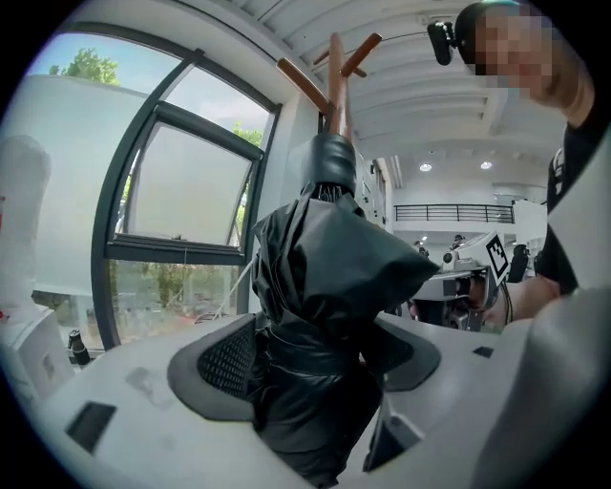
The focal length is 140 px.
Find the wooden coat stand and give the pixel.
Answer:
(337, 67)

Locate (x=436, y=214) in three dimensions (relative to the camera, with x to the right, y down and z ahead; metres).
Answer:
(6.161, -1.412, 5.473)

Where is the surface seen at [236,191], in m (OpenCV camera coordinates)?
(-0.557, -0.409, 1.022)

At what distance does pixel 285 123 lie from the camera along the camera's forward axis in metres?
1.007

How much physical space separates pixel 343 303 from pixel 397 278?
0.097ft

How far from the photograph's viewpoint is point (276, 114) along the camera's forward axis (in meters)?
1.100

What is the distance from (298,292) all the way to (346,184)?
0.264 ft

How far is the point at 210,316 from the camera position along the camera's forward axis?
2.573 ft

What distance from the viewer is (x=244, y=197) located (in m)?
1.053

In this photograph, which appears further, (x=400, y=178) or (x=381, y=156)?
(x=400, y=178)

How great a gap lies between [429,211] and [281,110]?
25.193ft

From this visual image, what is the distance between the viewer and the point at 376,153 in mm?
1769

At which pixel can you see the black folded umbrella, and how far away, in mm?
(328, 258), 72 mm

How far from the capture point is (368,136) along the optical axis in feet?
5.729

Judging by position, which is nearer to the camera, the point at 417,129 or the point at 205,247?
the point at 205,247

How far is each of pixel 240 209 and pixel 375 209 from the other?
114.1 centimetres

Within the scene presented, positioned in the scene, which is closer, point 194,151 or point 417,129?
point 194,151

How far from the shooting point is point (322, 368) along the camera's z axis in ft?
0.258

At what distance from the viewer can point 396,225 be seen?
6702mm
